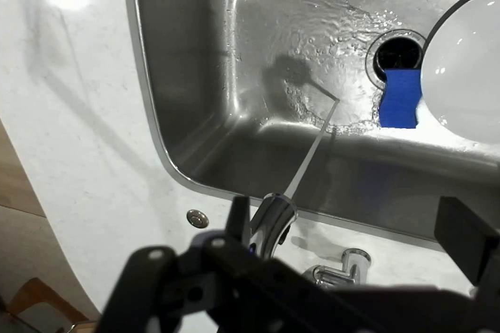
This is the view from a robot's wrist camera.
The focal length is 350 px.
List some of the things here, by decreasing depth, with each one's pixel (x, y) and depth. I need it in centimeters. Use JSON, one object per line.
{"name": "round metal button", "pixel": [197, 218], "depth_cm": 68.0}
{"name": "blue sponge", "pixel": [402, 92], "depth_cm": 66.2}
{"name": "chrome faucet", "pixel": [356, 262], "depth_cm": 58.3}
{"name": "chrome faucet", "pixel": [270, 226], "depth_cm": 38.6}

